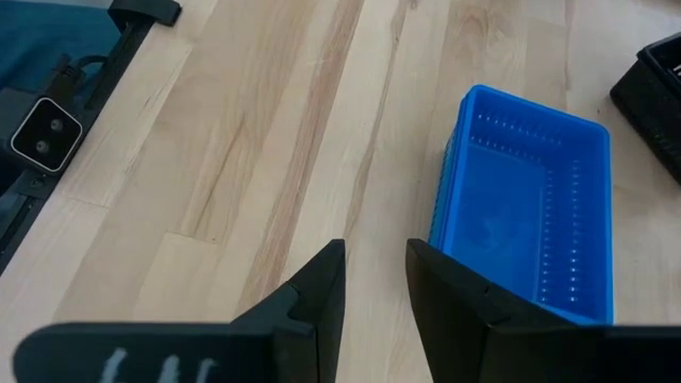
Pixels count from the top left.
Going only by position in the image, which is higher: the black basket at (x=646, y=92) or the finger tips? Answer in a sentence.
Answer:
In the image, the black basket at (x=646, y=92) appears higher than the finger tips.
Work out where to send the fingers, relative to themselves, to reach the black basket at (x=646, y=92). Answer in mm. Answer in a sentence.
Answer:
Reaching the black basket at (x=646, y=92) means the fingers travel 280mm to the right, 32mm up and 245mm forward.
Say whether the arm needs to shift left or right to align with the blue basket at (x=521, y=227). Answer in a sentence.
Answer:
In the photo, the blue basket at (x=521, y=227) is found to the right of the gripper.
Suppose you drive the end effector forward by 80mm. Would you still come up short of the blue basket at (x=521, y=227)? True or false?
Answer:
True.
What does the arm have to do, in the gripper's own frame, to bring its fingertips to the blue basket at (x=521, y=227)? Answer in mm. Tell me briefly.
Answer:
It's 144mm to the right, 76mm down and 171mm forward.
